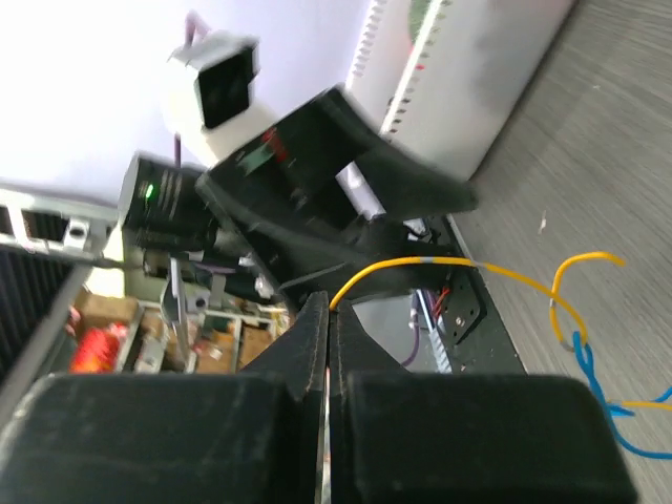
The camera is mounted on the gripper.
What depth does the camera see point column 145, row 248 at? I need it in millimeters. 293 millimeters.
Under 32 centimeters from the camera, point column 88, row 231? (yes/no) No.
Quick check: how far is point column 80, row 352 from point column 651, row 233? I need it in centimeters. 380.8 centimeters.
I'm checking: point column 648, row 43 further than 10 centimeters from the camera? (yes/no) Yes.
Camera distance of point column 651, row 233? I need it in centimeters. 28.6 centimeters.
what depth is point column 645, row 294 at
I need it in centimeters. 28.3 centimeters.
